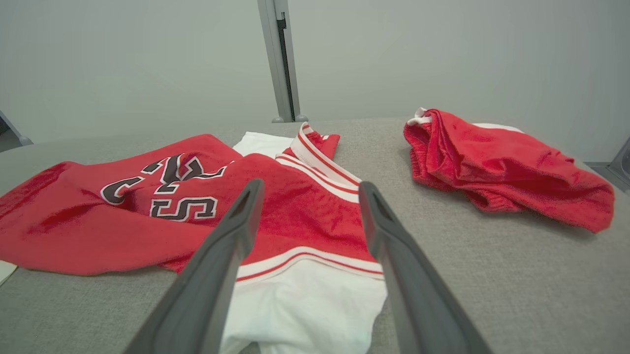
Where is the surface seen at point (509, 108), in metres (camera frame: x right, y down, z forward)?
(0.529, -0.179, 0.630)

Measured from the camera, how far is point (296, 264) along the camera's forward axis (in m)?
0.180

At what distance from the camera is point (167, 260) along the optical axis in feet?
0.617

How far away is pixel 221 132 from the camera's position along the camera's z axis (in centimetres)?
40.5

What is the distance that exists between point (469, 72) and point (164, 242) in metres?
0.718

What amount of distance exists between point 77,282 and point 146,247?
0.069m

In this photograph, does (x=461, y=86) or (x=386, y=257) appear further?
(x=461, y=86)

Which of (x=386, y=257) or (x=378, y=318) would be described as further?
(x=378, y=318)

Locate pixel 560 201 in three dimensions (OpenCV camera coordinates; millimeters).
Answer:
(203, 22, 188)

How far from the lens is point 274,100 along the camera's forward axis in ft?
2.185

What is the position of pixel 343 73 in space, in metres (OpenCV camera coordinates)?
(0.077, -0.264, 0.616)

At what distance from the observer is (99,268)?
192 mm

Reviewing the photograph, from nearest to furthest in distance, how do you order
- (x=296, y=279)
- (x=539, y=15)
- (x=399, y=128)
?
(x=296, y=279)
(x=399, y=128)
(x=539, y=15)

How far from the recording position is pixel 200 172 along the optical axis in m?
0.225

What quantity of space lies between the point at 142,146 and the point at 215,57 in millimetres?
340

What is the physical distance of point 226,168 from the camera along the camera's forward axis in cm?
20.8

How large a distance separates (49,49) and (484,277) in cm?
105.7

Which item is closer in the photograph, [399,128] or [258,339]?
[258,339]

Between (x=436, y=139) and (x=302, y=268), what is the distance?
0.181m

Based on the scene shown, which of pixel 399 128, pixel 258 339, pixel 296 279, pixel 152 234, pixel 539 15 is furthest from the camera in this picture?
pixel 539 15

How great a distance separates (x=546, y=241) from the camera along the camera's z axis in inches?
7.34

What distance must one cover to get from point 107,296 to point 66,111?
2.951ft

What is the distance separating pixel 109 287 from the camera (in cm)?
18.5
